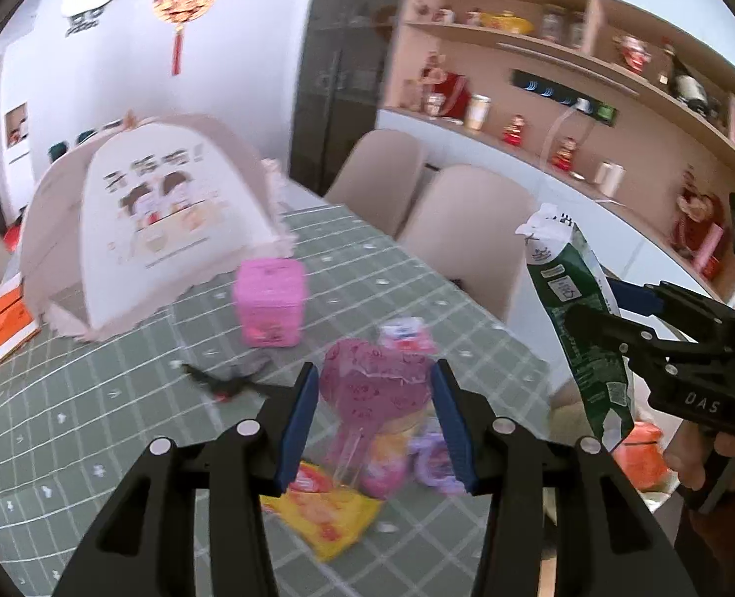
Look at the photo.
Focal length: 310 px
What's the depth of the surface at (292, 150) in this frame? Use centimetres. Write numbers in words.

One hundred ninety-four centimetres

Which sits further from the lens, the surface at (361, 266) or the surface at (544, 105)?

The surface at (544, 105)

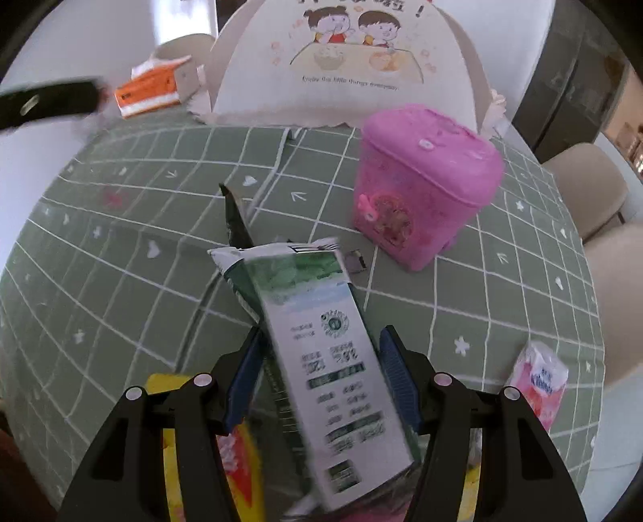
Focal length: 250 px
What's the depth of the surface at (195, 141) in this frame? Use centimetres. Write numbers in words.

Twenty-three centimetres

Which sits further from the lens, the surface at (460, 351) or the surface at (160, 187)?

The surface at (160, 187)

